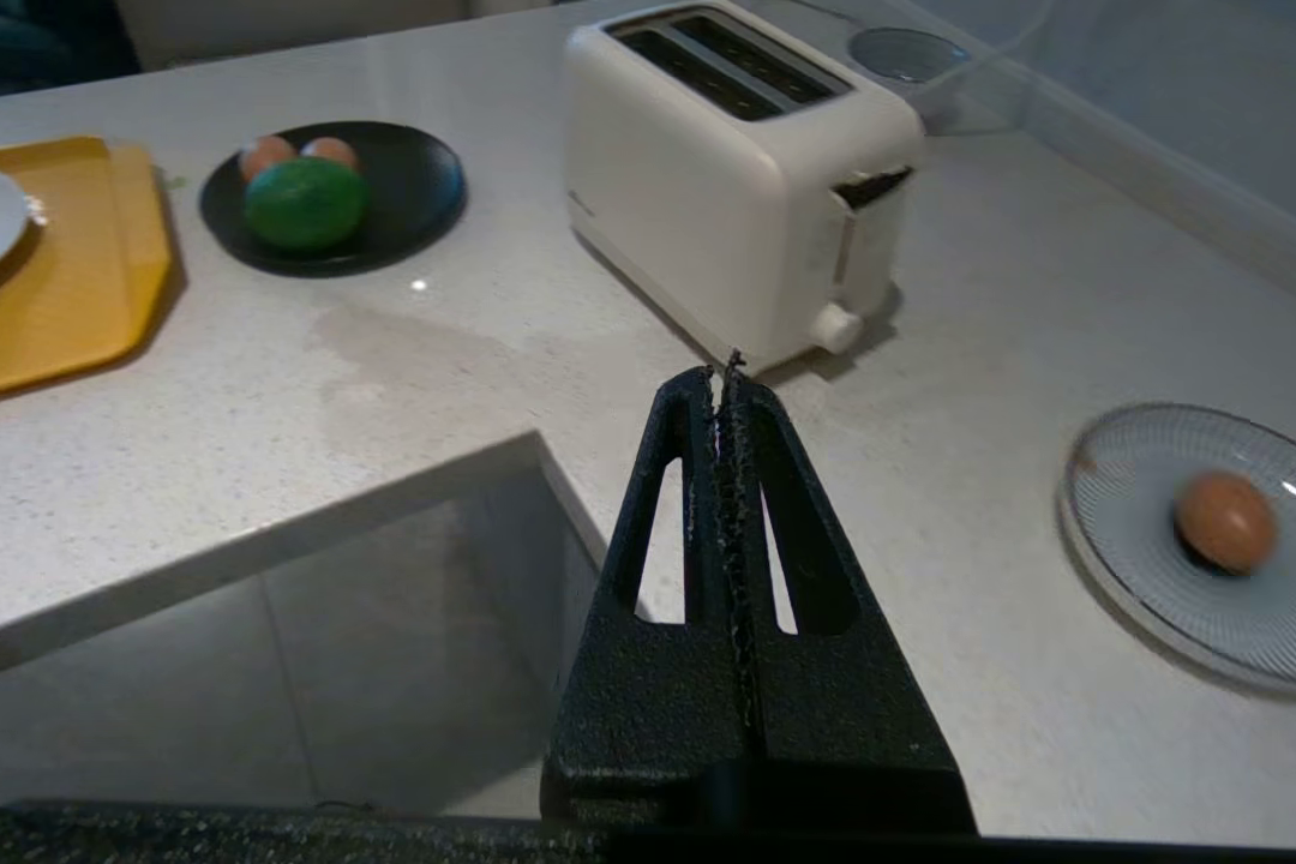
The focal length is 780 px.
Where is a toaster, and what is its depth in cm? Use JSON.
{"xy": [732, 180], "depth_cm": 40.7}
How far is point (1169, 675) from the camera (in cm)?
38.3
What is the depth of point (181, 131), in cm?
66.9
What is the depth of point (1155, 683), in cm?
37.9
